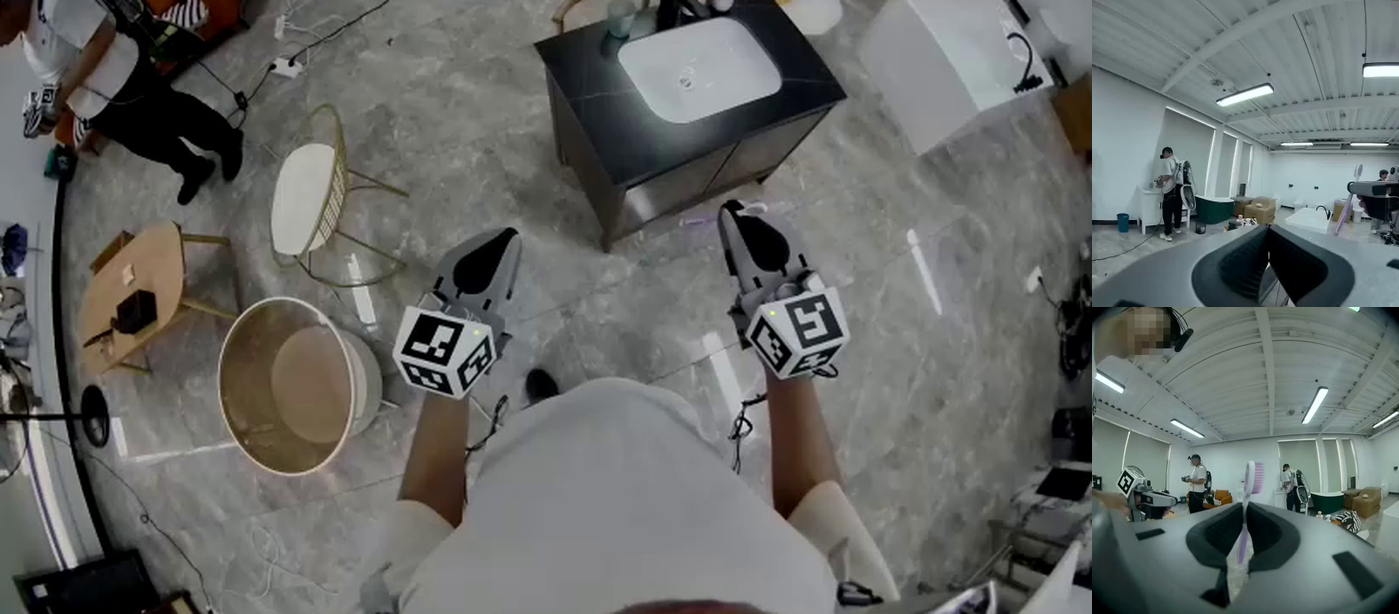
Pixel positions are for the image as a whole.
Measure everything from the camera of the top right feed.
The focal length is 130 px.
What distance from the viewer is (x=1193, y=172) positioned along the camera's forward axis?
3344mm

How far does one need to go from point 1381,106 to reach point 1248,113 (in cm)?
289.2

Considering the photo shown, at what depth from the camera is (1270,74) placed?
1.907m

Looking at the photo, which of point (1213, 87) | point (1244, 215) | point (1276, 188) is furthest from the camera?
point (1276, 188)

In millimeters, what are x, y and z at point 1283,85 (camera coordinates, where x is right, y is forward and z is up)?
(641, 2124, 1189)

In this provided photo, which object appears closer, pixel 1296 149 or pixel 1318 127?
pixel 1318 127

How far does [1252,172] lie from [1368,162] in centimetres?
431.2

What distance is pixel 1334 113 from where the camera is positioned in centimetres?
257.6

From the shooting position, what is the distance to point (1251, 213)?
323.4cm

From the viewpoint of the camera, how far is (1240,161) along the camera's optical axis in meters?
4.739

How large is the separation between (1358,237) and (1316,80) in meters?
3.531

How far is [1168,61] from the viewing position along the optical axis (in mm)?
1802

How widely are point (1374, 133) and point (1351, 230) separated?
2.782m

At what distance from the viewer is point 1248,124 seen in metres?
4.197

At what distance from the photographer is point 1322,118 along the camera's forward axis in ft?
9.631

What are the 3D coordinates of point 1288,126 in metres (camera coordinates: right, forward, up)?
(1.274, 3.831, 0.826)

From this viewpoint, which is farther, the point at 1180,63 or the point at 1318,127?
the point at 1318,127
